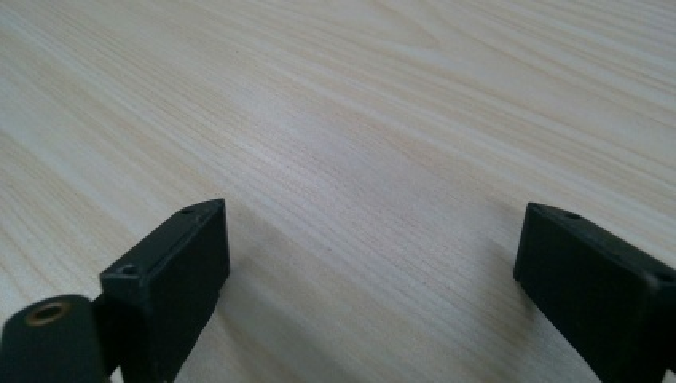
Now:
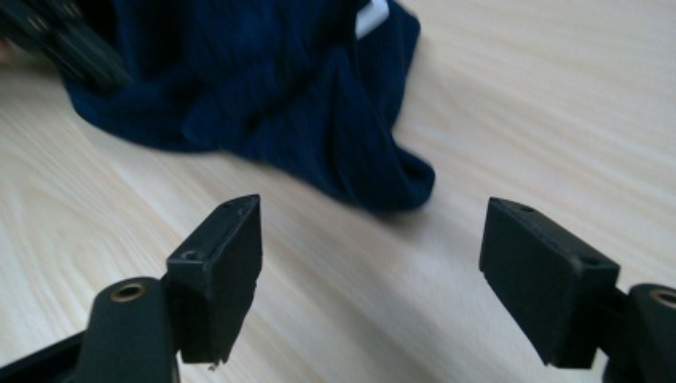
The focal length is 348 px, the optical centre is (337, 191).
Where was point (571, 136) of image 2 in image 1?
[588, 59]
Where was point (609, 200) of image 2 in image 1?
[643, 128]
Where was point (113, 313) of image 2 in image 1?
on the gripper
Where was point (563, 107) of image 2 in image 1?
[574, 28]
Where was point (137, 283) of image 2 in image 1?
on the gripper
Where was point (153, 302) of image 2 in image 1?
on the gripper
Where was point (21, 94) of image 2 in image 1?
out of view
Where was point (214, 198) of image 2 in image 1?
[141, 151]
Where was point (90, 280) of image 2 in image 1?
out of view
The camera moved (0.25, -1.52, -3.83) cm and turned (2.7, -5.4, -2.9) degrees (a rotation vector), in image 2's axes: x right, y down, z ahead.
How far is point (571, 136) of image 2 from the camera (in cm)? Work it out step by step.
In image 1: (588, 59)
Lens distortion: small
Without the rotation = (588, 59) rotated by (-2.7, 5.4, 2.9) degrees = (643, 82)
Disparity in x = 643 - 571 = 72 px
Pixels from centre = 643 - 337 = 306 px
Depth = (focal length * move right - pixels from centre * move ahead) / disparity = (348 * 0.25 - 306 * (-3.83)) / 72 = (87 - (-1171.98)) / 72 = 1258.98 / 72 = 17.5 cm
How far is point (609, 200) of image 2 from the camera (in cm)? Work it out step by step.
In image 1: (643, 128)
Lens distortion: small
Without the rotation = (643, 128) rotated by (-2.7, 5.4, 2.9) degrees = (707, 157)
Disparity in x = 707 - 609 = 98 px
Pixels from centre = 707 - 337 = 370 px
Depth = (focal length * move right - pixels from centre * move ahead) / disparity = (348 * 0.25 - 370 * (-3.83)) / 98 = (87 - (-1417.1)) / 98 = 1504.1 / 98 = 15.3 cm
